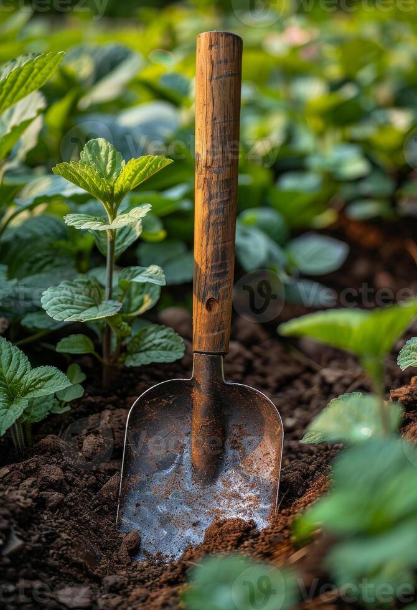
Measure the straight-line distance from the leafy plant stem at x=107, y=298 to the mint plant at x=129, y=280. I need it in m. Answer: approx. 0.022m
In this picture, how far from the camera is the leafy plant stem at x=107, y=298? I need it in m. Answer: approx. 0.517m
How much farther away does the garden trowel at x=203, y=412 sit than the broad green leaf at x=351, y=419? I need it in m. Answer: approx. 0.117m
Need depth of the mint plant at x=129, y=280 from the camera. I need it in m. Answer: approx. 0.504m
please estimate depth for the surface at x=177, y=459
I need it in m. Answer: approx. 0.516m
